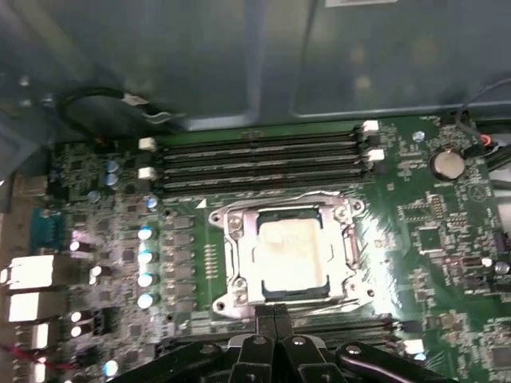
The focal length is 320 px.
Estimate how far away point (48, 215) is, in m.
0.21
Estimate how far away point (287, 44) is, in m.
0.15
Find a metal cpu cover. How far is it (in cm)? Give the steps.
Position in the image: (293, 257)
Edges: (226, 261), (356, 245)
Size in the image = √((356 − 226)² + (261 − 245)²) = 131 px
Real size ≈ 8.3 cm
Distance from the camera = focal length × real size ÷ size in the image = 320 × 8.3 ÷ 131 = 20.3 cm
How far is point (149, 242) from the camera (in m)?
0.20
